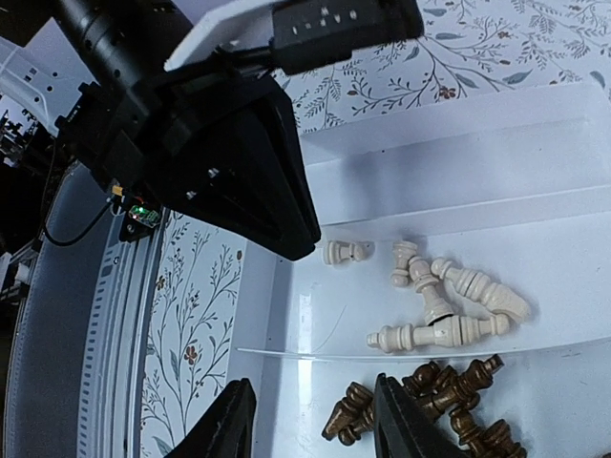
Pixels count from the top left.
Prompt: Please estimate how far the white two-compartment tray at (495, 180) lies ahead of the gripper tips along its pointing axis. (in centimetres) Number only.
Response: 12.6

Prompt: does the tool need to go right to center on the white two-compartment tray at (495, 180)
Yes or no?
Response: Yes

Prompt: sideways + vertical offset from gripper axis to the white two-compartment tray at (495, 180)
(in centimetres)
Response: 12.6 to the right, then 3.3 up

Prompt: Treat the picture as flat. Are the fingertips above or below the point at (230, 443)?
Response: Above

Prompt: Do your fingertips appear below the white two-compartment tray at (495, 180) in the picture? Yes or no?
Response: Yes

